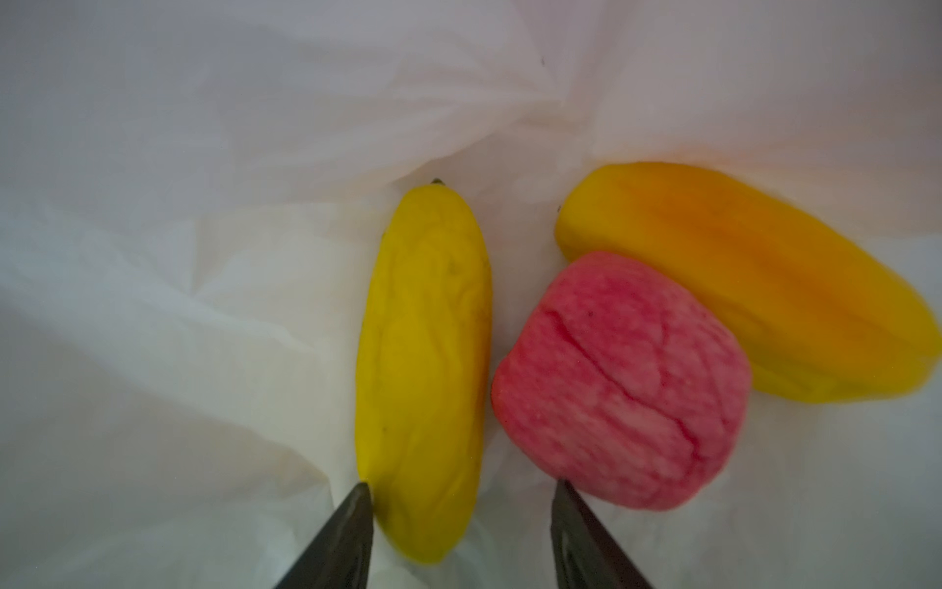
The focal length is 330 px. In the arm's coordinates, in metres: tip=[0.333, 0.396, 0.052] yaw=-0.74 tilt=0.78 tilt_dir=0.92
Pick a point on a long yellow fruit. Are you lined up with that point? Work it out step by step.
Long yellow fruit: at (423, 367)
Going straight down, the gripper lands at: (459, 496)
Offset right in the picture ≈ -0.010 m
Offset up in the picture ≈ 0.035 m
Picture right, in the arm's axes = (cos(yaw), sin(yaw)) = (cos(-0.74), sin(-0.74)) = (0.738, -0.674)
Picture up, in the arm's axes = (-sin(yaw), cos(yaw)) = (0.674, 0.738)
Move = offset right × picture right + offset up × picture up = -0.010 × (0.738, -0.674) + 0.035 × (0.674, 0.738) = (0.016, 0.033) m
Goal = tip + move = (0.333, 0.396) + (0.016, 0.033) = (0.349, 0.429) m
Length of the move = √(0.016² + 0.033²) = 0.037 m
Lined up (within 0.02 m)? 0.037 ≥ 0.02, so no
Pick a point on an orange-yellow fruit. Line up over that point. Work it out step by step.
Orange-yellow fruit: at (739, 285)
Going straight down, the gripper lands at: (459, 496)
Offset right in the picture ≈ 0.093 m
Offset up in the picture ≈ 0.059 m
Picture right, in the arm's axes = (cos(yaw), sin(yaw)) = (cos(-0.74), sin(-0.74)) = (0.738, -0.674)
Picture up, in the arm's axes = (-sin(yaw), cos(yaw)) = (0.674, 0.738)
Move = offset right × picture right + offset up × picture up = 0.093 × (0.738, -0.674) + 0.059 × (0.674, 0.738) = (0.108, -0.019) m
Goal = tip + move = (0.333, 0.396) + (0.108, -0.019) = (0.441, 0.377) m
Length of the move = √(0.108² + (-0.019)²) = 0.110 m
Lined up already (within 0.02 m)? 0.110 ≥ 0.02, so no
